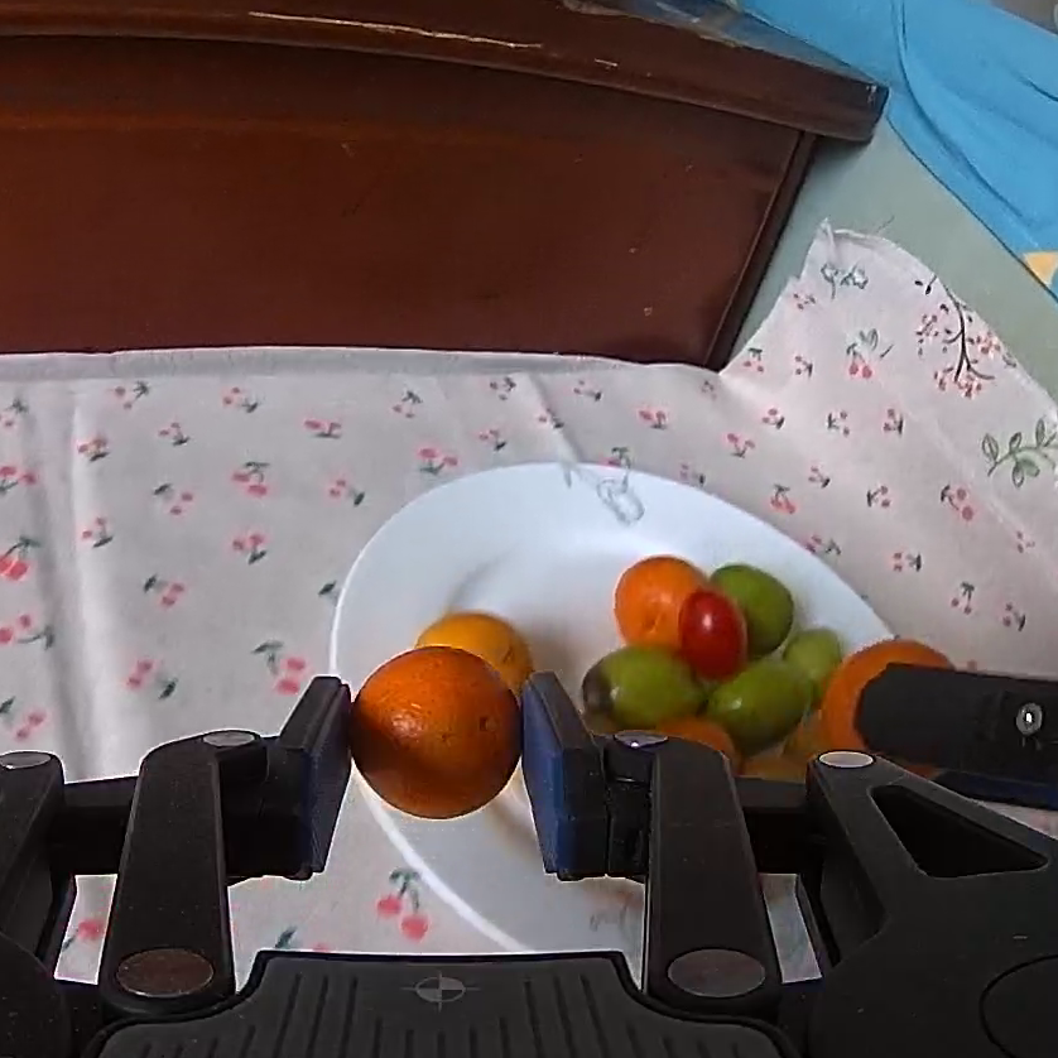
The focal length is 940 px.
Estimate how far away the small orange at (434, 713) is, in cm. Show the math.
Physical size ≈ 2.7 cm
Edge pixels: (434, 647), (434, 817)
Size in the image = 817 − 647 = 170 px
Depth = focal length × physical size / size in the image = 940 × 2.7 / 170 = 14.9 cm
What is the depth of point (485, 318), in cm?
39.3
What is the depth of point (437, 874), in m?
0.207
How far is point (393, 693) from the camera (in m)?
0.141
